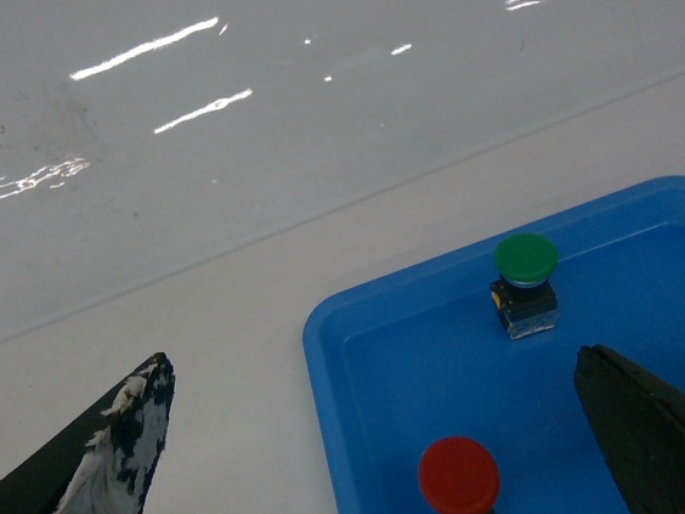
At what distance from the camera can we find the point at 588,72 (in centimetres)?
49.3

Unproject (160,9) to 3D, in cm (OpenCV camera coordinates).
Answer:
(-15.8, -21.6, 42.0)

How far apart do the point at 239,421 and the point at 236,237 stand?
204 mm

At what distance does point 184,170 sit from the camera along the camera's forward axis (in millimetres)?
475

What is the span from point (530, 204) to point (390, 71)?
18.0 cm

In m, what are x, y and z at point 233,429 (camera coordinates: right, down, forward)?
(-0.081, 0.128, 0.360)

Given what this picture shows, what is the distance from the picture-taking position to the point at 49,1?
16.09 inches

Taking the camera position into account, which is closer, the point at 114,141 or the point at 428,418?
the point at 428,418

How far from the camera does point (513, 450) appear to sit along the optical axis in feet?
0.981

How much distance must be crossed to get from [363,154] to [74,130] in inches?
10.79

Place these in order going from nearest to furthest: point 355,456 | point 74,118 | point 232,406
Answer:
1. point 355,456
2. point 232,406
3. point 74,118

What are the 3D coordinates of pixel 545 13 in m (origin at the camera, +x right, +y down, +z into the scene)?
(0.193, -0.232, 0.467)

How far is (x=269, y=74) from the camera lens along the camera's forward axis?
0.452 meters

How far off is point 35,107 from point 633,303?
0.518 metres

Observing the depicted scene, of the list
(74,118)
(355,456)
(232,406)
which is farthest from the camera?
(74,118)

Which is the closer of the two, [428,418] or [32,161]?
[428,418]

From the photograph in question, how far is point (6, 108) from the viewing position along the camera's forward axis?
43.4 cm

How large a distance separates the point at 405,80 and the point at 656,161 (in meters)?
0.234

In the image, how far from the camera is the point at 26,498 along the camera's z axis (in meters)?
0.062

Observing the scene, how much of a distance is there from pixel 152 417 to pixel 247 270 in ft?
1.286

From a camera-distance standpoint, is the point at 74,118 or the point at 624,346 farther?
the point at 74,118

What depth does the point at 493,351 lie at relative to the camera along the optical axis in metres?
0.344

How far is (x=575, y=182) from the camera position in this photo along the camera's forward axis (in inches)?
17.17
